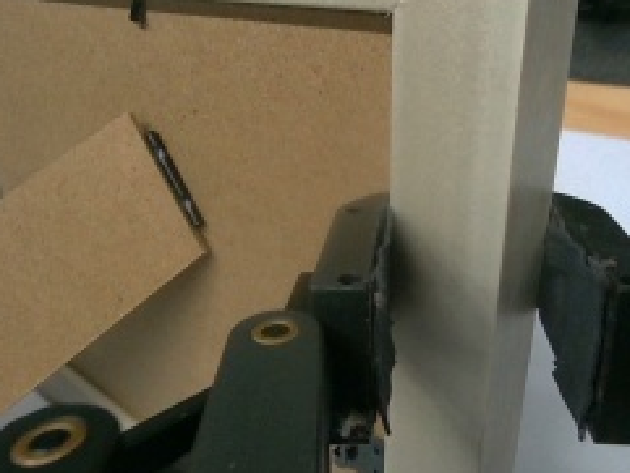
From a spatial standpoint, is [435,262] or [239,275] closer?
[435,262]

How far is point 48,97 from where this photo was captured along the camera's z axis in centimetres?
21.3

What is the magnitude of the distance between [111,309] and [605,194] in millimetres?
232

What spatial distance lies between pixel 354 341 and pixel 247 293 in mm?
99

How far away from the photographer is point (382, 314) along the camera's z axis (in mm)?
78

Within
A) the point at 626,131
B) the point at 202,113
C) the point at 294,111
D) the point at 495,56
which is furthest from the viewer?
the point at 626,131

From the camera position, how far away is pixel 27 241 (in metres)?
0.188

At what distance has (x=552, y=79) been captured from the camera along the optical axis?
0.080 metres

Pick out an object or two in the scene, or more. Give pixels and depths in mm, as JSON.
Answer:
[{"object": "rail", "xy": [464, 165], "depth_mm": 81}]

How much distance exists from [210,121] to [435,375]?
0.095 m

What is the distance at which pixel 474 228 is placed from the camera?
8.3 centimetres

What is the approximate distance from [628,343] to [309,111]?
0.075m

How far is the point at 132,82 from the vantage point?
17.9 centimetres

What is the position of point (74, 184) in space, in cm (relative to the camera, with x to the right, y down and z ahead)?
(-7.1, -1.6, 18.4)

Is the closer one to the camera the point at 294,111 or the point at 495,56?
the point at 495,56

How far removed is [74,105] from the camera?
0.204 metres

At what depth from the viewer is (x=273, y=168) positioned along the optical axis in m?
0.140

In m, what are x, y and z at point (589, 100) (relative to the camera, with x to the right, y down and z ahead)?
(0.189, -0.094, 0.365)
